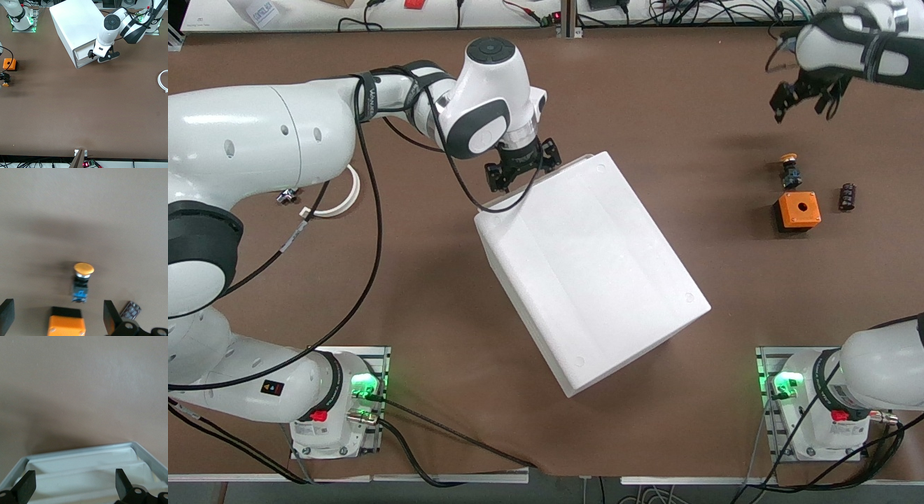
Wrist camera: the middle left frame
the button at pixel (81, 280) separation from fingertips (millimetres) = 149
